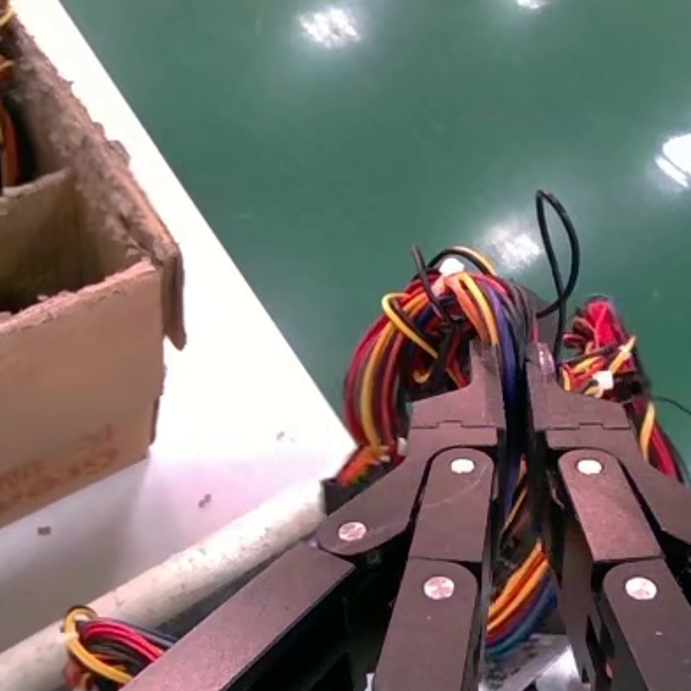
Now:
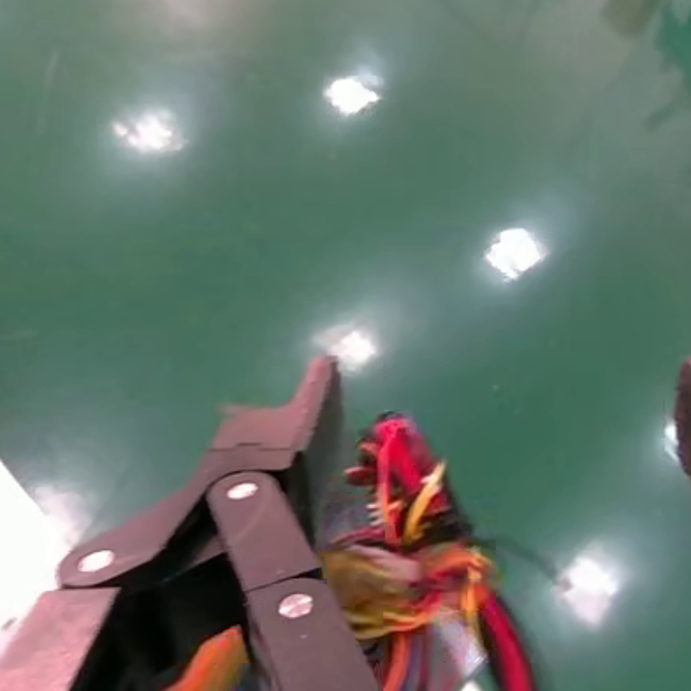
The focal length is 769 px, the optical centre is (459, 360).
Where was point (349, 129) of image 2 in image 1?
[527, 26]
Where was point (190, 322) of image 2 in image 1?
[380, 213]
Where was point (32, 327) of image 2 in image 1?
[250, 211]
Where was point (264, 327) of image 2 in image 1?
[444, 221]
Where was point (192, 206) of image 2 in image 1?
[384, 103]
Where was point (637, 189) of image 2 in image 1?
out of view
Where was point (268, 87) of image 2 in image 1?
out of view
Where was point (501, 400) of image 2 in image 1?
[662, 304]
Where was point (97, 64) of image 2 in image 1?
out of view
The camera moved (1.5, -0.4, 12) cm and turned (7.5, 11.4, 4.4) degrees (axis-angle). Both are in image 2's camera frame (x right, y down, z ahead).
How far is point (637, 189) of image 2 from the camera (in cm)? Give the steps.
In image 1: out of view, so can't triangulate
Estimated depth ≈ 294.3 cm
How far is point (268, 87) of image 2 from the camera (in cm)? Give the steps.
In image 1: out of view, so can't triangulate
Estimated depth ≈ 217.4 cm
